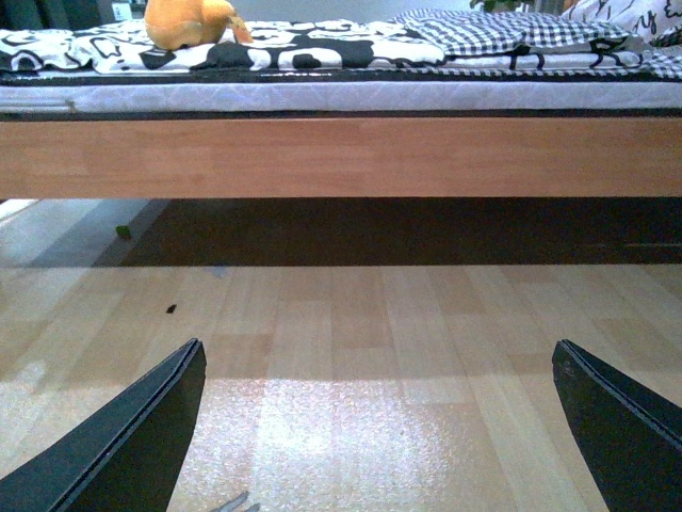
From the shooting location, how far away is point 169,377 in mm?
85

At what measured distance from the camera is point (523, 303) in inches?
40.76

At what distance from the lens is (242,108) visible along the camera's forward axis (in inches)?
33.46

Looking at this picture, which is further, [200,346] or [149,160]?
[149,160]

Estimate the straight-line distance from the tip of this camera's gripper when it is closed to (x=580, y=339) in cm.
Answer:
98.9

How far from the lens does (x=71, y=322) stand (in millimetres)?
973

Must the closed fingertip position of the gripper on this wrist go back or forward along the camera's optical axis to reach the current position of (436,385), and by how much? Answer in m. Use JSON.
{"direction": "forward", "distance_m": 0.725}

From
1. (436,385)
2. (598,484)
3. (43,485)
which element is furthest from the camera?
(436,385)

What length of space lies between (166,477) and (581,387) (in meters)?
0.089

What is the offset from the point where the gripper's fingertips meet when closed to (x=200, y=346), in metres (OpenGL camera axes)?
(-0.041, 0.002, 0.001)

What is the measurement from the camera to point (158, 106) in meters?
0.849

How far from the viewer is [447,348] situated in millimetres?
915

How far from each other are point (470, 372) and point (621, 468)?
82.1cm

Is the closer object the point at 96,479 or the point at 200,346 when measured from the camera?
the point at 96,479

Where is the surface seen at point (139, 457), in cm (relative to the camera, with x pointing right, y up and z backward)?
(-3.6, -3.5, -7.5)

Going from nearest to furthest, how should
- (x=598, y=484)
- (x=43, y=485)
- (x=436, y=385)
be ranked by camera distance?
(x=43, y=485) < (x=598, y=484) < (x=436, y=385)

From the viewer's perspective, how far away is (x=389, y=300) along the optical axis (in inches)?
41.32

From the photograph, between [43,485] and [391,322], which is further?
[391,322]

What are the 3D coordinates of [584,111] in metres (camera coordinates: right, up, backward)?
(0.494, 0.300, -0.850)

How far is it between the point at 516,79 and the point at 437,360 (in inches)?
23.47

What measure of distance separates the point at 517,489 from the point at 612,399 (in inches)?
26.01

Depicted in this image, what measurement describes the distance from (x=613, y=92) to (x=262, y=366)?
2.929ft

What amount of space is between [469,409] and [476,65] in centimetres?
67.4

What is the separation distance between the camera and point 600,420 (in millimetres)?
85

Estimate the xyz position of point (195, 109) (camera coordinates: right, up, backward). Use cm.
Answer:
(-29.3, 30.4, -85.2)

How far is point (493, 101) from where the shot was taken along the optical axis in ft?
2.765

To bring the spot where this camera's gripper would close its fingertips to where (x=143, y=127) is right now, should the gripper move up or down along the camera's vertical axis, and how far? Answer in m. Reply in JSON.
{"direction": "up", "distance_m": 0.285}
